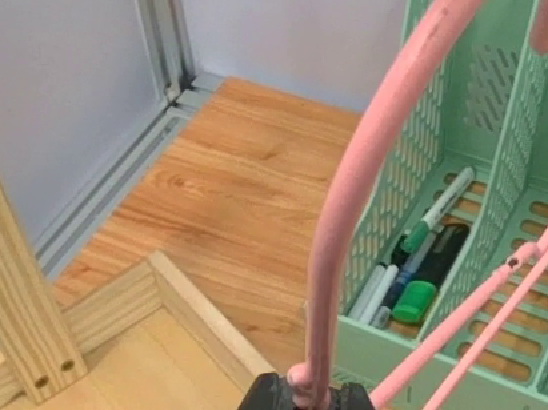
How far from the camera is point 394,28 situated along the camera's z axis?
2.535ft

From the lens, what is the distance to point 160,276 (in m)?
0.670

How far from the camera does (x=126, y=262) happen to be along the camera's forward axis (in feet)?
2.442

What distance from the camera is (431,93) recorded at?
0.688m

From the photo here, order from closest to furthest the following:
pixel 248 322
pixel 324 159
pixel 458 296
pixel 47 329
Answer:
1. pixel 47 329
2. pixel 458 296
3. pixel 248 322
4. pixel 324 159

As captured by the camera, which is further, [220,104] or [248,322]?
[220,104]

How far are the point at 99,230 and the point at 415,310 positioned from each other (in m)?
0.294

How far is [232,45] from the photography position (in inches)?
35.03

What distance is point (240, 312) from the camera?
2.290ft

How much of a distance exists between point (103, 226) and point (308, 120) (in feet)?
0.738

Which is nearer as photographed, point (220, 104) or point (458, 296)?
point (458, 296)

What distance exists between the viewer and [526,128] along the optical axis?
64.5cm

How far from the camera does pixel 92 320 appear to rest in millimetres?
662

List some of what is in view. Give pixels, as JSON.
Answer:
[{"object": "hook", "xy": [395, 91]}]

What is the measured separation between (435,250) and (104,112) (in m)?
0.363

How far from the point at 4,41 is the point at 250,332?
12.06 inches

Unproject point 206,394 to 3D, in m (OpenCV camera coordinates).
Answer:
(-0.051, 0.144, 0.641)

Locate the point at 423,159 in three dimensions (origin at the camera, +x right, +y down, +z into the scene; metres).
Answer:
(0.126, -0.037, 0.728)
